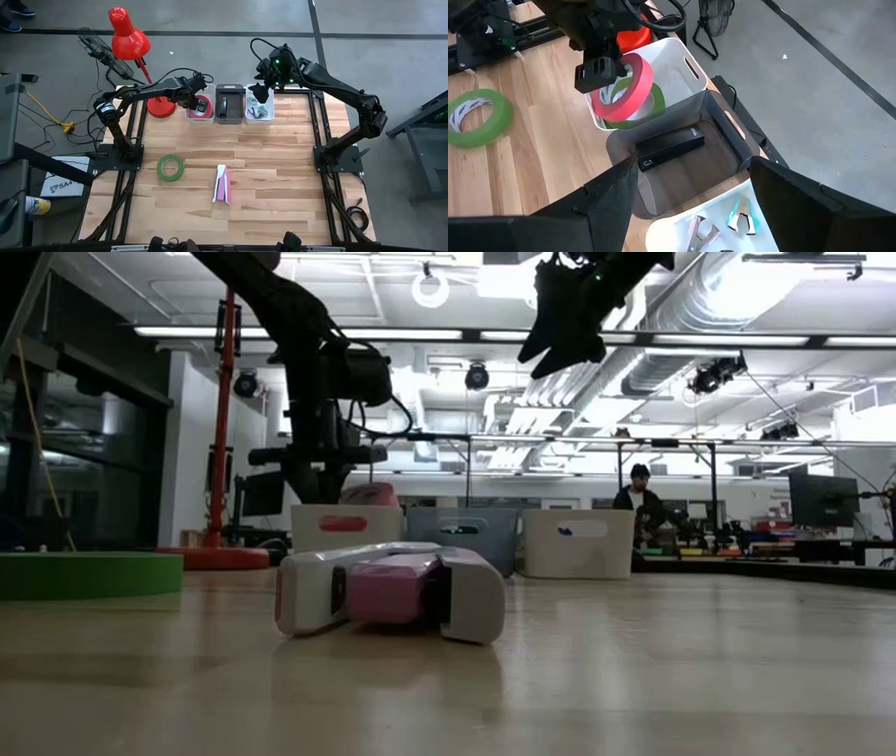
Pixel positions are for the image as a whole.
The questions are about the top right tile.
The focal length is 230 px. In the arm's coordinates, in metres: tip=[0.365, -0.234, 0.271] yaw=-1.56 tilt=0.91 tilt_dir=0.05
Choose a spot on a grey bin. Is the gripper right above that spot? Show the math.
Grey bin: pixel (728, 150)
Going straight down, the gripper lands at: (693, 231)
Gap right in the image ≈ 0.068 m
Gap up in the image ≈ 0.132 m
Image right, in the arm's axes = (cos(yaw), sin(yaw)) = (cos(-1.56), sin(-1.56)) = (0.011, -1.000)
Image up, in the arm's axes = (-sin(yaw), cos(yaw)) = (1.000, 0.011)
Move = gap right × image right + gap up × image up = 0.068 × (0.011, -1.000) + 0.132 × (1.000, 0.011) = (0.133, -0.067) m
Target = tip + move = (0.365, -0.234) + (0.133, -0.067) = (0.498, -0.301) m
Distance to move = √(0.133² + (-0.067)²) = 0.149 m
Lined up (within 0.02 m)? 0.149 ≥ 0.02, so no
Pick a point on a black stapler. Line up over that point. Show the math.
Black stapler: pixel (670, 148)
Going straight down, the gripper lands at: (693, 231)
Gap right in the image ≈ -0.031 m
Gap up in the image ≈ 0.119 m
Image right, in the arm's axes = (cos(yaw), sin(yaw)) = (cos(-1.56), sin(-1.56)) = (0.011, -1.000)
Image up, in the arm's axes = (-sin(yaw), cos(yaw)) = (1.000, 0.011)
Move = gap right × image right + gap up × image up = -0.031 × (0.011, -1.000) + 0.119 × (1.000, 0.011) = (0.119, 0.032) m
Target = tip + move = (0.365, -0.234) + (0.119, 0.032) = (0.484, -0.202) m
Distance to move = √(0.119² + 0.032²) = 0.123 m
Lined up before the move (within 0.02 m)? 0.123 ≥ 0.02, so no
